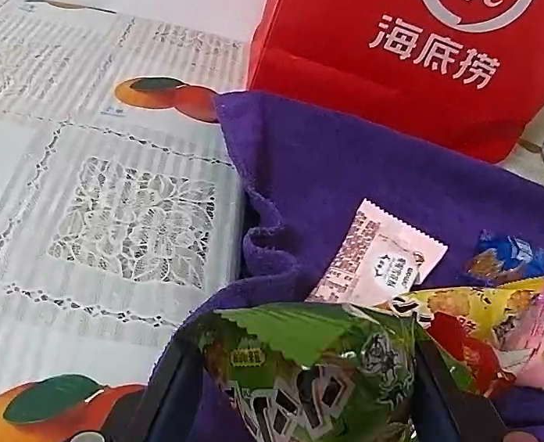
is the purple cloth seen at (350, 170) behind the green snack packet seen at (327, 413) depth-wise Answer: Yes
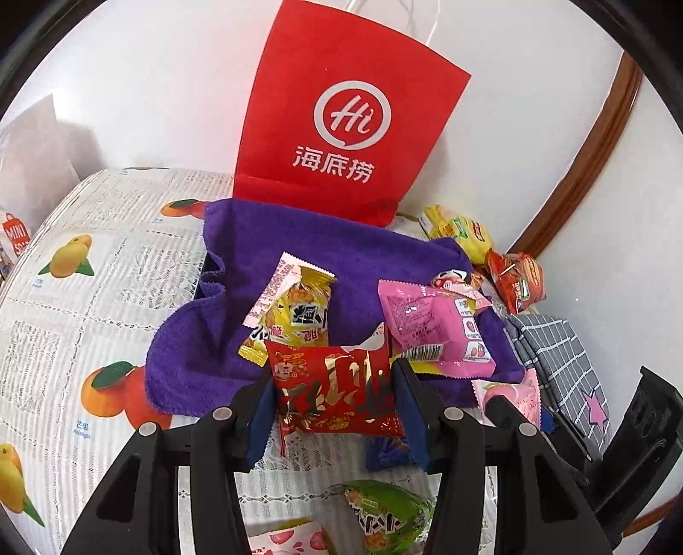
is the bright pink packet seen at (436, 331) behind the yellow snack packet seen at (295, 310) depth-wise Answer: Yes
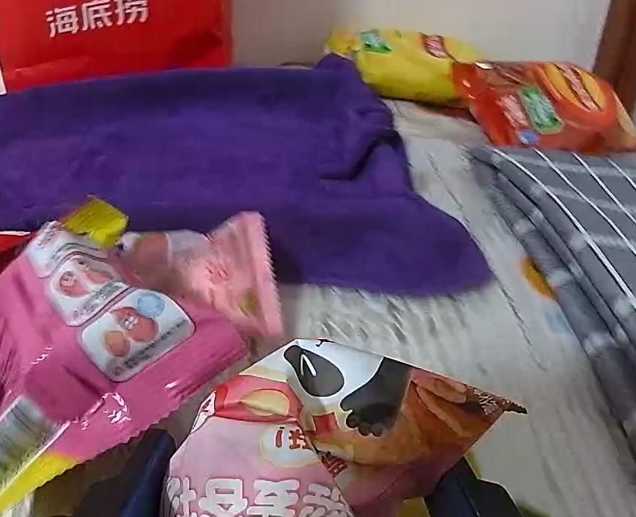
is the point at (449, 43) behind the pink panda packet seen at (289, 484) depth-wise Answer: Yes
